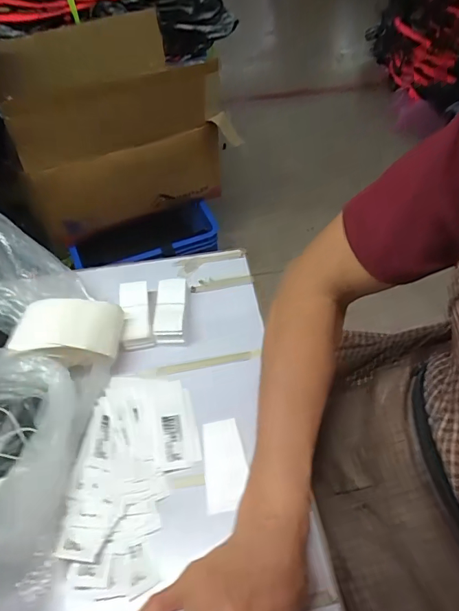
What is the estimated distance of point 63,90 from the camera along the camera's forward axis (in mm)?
884

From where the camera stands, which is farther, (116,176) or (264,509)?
(116,176)

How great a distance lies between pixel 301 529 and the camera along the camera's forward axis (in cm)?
32.1

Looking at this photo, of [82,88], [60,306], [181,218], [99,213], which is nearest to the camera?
[60,306]

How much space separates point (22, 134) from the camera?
100.0cm

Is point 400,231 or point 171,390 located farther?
point 171,390

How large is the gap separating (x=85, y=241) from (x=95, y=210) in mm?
112

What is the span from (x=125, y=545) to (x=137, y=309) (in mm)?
226

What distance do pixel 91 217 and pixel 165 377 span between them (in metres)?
0.823

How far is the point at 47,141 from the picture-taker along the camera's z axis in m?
1.047

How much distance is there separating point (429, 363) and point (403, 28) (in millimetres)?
2464

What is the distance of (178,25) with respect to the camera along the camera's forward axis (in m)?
1.407

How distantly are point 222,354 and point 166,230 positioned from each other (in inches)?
35.68

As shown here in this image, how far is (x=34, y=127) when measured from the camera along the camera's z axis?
980 mm

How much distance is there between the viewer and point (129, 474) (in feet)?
1.252

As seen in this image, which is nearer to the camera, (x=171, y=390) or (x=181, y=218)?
(x=171, y=390)

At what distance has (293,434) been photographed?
0.350 metres

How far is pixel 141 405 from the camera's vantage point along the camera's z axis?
0.425 metres

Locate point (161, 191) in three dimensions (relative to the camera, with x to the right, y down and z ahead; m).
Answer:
(-0.188, -0.313, 1.199)

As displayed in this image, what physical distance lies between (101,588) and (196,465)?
0.388ft

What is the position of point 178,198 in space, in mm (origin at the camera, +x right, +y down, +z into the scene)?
(-145, -309, 1251)

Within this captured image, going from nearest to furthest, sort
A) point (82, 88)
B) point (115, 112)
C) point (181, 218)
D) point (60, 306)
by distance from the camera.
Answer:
point (60, 306)
point (82, 88)
point (115, 112)
point (181, 218)

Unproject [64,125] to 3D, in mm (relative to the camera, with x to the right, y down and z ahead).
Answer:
(-382, -419, 1012)
